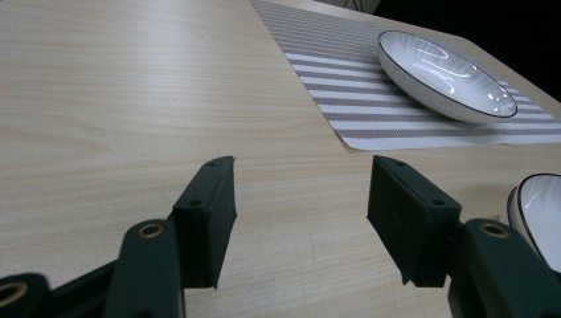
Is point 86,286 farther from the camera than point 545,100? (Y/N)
N
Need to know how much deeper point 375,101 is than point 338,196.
4.5 inches
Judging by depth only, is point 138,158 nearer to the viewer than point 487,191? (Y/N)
Y
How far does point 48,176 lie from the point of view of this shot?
5.6 inches
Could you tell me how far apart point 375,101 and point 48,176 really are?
11.2 inches
